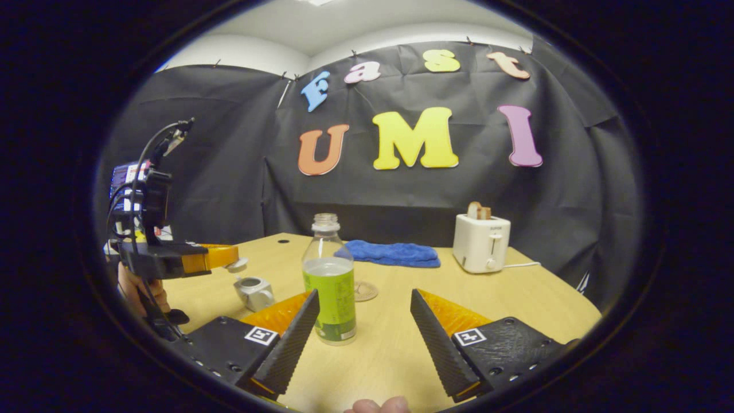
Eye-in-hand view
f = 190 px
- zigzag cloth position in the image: Not visible
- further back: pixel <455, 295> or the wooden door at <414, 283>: Not in view
- more distant: the light wooden table at <401, 344> or pixel <377, 246>: Pixel <377, 246>
